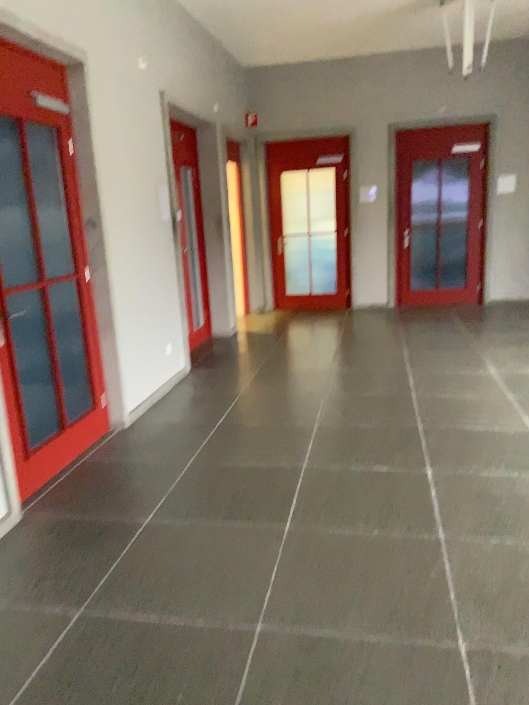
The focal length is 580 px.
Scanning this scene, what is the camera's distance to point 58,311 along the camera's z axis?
145 inches

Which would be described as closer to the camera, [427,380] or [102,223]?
[102,223]

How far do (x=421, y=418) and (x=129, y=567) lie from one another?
2.35 meters

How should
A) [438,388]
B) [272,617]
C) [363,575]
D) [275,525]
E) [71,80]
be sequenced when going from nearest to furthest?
[272,617] → [363,575] → [275,525] → [71,80] → [438,388]

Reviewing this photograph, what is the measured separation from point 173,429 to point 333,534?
1.76 metres

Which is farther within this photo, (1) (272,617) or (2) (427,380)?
(2) (427,380)

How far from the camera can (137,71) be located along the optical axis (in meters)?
4.50

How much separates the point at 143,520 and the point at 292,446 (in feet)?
3.79

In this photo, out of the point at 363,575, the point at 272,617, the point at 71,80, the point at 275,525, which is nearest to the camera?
the point at 272,617

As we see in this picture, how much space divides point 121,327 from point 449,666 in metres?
3.04

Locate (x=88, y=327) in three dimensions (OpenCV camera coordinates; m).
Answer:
(-1.14, -0.11, 3.81)

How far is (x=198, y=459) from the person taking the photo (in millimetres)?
3533

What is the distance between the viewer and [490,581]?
226 cm

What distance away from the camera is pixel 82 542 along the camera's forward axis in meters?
2.66

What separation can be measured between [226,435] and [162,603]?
1.74m

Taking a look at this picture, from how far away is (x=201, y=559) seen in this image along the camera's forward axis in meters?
2.49

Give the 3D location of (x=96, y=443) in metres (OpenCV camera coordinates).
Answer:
(-1.10, 0.65, 3.86)

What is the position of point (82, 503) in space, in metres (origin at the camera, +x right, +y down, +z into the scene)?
(-0.94, 0.83, 3.04)

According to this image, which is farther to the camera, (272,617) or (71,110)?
(71,110)

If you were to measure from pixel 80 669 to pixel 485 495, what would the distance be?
2.02 meters

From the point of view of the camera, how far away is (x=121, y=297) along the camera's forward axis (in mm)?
4188

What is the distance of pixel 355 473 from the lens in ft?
10.7

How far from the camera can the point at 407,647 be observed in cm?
194
